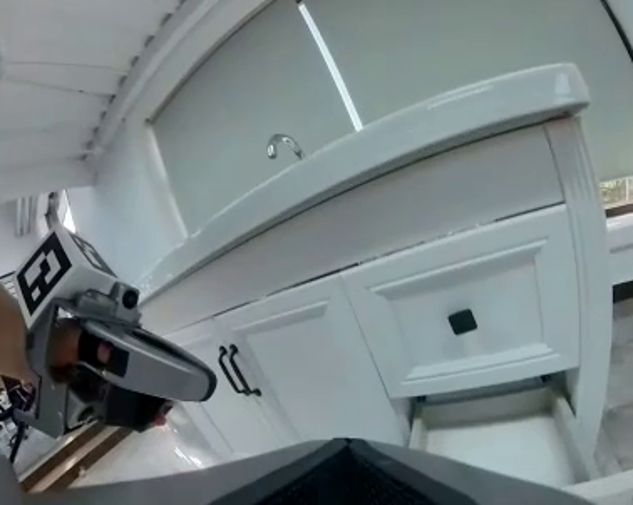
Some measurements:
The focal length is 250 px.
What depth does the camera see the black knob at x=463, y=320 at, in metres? 0.274 metres
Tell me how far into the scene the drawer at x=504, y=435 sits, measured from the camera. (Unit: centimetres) 28.5 centimetres
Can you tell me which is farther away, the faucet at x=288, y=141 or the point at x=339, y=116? the point at x=339, y=116
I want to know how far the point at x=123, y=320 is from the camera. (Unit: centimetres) 22.2 centimetres
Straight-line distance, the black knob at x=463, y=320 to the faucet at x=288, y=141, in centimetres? 70.8 centimetres
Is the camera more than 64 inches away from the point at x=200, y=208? yes
